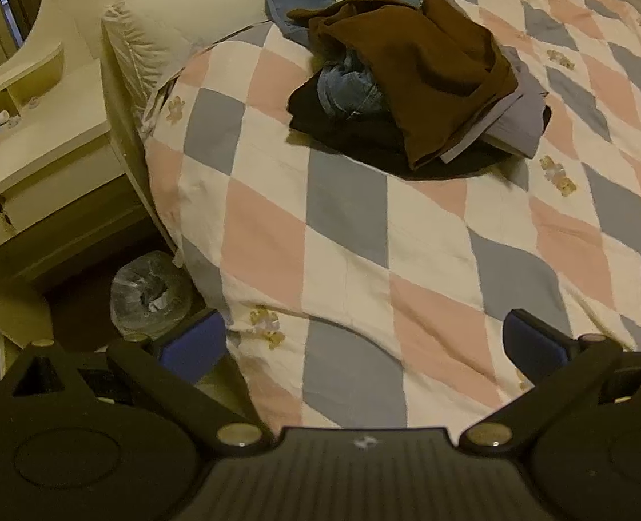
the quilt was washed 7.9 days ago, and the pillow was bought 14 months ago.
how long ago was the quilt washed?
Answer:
the quilt was washed 7.9 days ago.
Find the distance between the white dressing table seen at (x=12, y=164) and the camera. I need it in cm.
Answer:
71.2 centimetres
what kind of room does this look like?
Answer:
a bedroom
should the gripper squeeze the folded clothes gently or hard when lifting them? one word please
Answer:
gently
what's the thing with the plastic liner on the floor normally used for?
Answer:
holding rubbish
